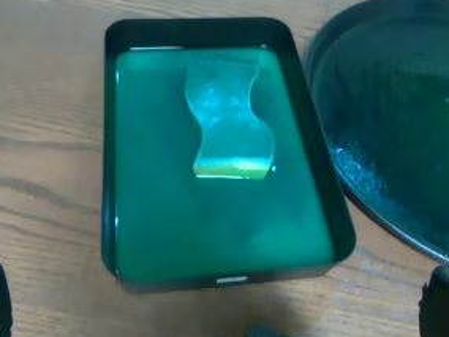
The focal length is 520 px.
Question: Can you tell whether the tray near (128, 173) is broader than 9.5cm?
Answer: yes

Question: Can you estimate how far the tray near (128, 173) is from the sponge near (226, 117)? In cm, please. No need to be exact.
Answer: Somewhere around 10cm.

